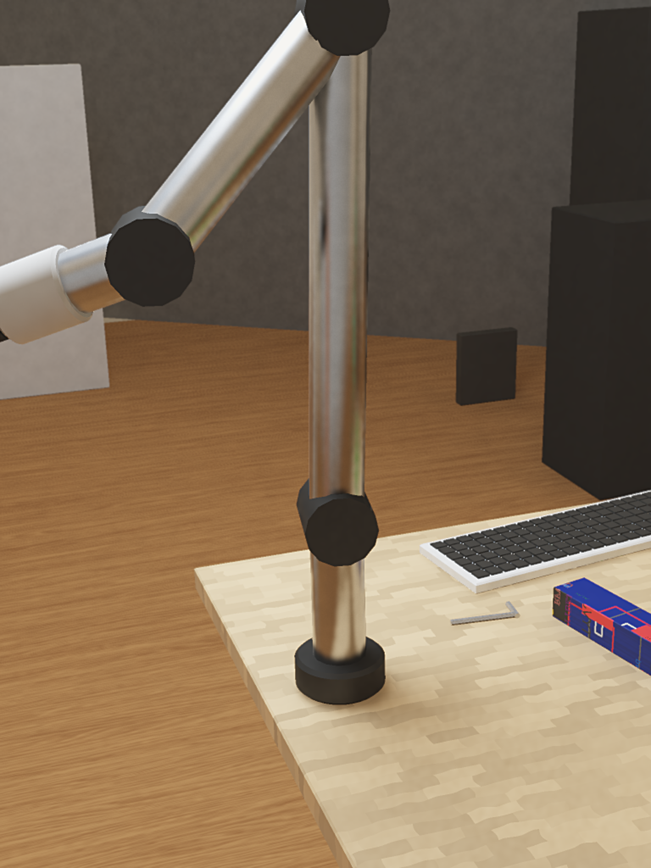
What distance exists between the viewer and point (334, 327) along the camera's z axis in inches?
40.02

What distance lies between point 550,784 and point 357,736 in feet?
0.607

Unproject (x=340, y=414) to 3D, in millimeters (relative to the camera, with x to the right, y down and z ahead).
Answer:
(14, -18, 1042)

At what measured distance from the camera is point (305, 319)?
5.367 meters

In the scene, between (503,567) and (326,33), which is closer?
(326,33)

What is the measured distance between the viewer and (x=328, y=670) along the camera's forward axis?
1.118 m

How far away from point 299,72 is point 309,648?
564mm

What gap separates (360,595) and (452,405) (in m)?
3.153

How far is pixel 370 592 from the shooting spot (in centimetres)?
135.3

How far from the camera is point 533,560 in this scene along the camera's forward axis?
1384mm

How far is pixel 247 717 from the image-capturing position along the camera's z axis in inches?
90.36

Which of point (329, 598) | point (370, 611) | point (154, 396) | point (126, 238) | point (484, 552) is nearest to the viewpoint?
point (126, 238)

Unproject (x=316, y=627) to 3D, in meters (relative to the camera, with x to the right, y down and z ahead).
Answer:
(-0.009, 0.192, 1.125)

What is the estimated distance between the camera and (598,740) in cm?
105.6

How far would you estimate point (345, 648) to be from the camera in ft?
3.678

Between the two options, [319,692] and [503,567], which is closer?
[319,692]

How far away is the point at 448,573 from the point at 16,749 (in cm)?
119.7
